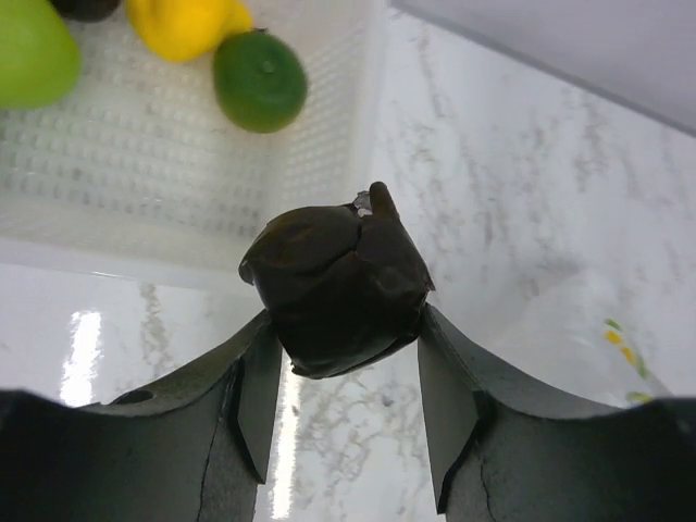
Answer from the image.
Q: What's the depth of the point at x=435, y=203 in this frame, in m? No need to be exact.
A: Approximately 0.45 m.
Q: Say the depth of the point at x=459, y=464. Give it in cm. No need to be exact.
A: It's roughly 10 cm from the lens.
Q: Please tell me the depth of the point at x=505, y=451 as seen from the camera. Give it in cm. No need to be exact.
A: 7 cm, roughly.
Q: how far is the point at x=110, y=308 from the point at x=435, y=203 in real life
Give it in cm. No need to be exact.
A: About 31 cm apart.
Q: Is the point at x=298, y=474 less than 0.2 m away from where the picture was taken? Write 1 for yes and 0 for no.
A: 0
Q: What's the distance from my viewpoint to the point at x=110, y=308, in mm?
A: The depth is 320 mm.
